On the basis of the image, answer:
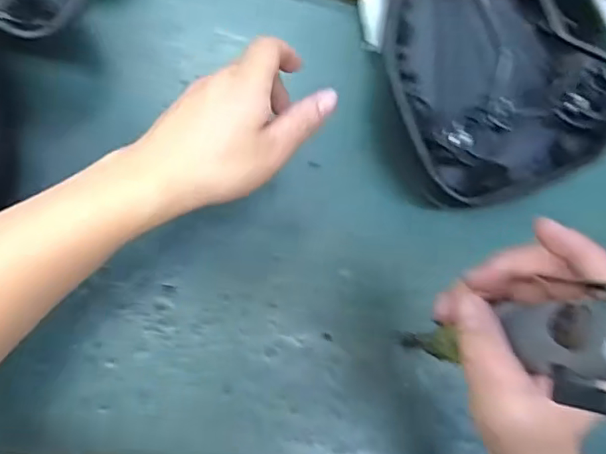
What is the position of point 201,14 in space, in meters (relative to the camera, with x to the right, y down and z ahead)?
(-0.094, -0.194, 0.478)

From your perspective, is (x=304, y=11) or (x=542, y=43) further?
(x=304, y=11)

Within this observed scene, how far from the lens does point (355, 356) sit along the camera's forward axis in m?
0.45

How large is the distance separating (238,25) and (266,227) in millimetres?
193

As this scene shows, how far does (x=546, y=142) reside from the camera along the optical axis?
0.44m

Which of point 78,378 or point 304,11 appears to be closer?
point 78,378

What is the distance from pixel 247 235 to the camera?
0.45 metres

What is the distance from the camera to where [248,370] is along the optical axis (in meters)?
0.43

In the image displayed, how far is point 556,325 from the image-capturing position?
233 mm

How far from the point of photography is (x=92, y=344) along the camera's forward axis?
0.42m

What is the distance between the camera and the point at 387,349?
0.46 metres

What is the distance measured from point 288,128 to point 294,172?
128mm

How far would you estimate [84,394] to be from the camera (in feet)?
1.34

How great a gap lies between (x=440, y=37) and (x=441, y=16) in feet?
0.06

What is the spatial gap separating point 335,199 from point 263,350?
14.5 centimetres

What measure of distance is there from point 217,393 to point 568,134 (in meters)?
0.36

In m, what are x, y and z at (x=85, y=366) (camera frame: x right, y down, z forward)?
(-0.175, 0.112, 0.414)

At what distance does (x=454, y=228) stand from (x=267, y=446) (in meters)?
0.24

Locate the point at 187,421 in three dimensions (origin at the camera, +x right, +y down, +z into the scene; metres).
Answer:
(-0.094, 0.157, 0.418)

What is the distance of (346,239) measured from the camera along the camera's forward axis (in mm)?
463
